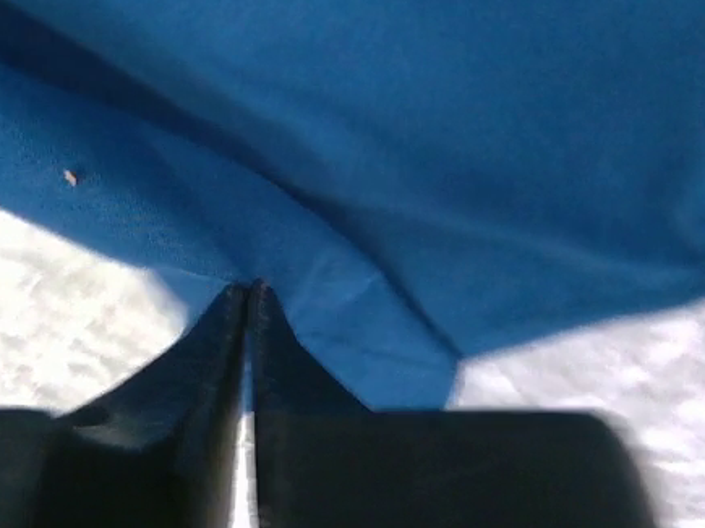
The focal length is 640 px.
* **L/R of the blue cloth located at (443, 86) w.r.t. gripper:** Right
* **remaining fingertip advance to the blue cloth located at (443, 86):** 4 centimeters
